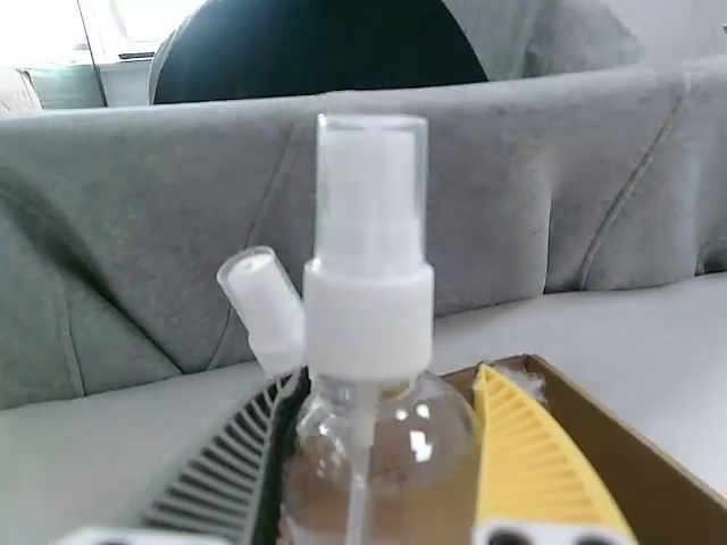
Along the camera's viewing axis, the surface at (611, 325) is 38.2 centimetres out.
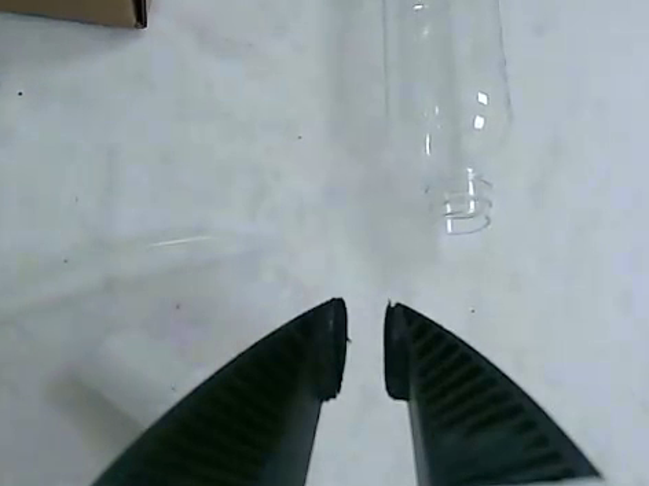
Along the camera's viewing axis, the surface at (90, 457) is 17.3 centimetres out.
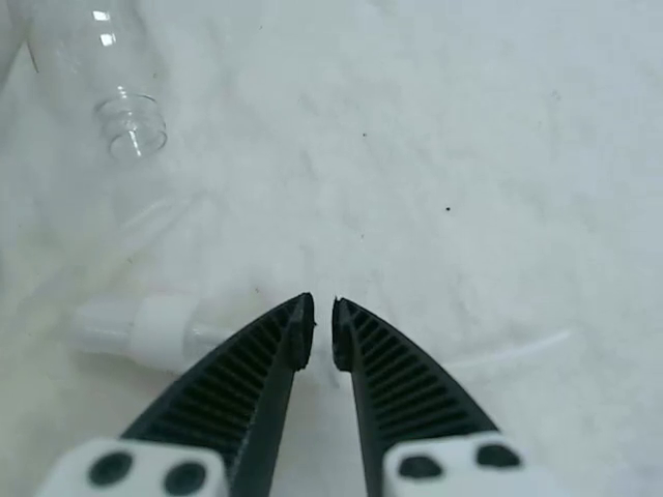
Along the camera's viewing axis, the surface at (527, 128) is 16.2 centimetres out.
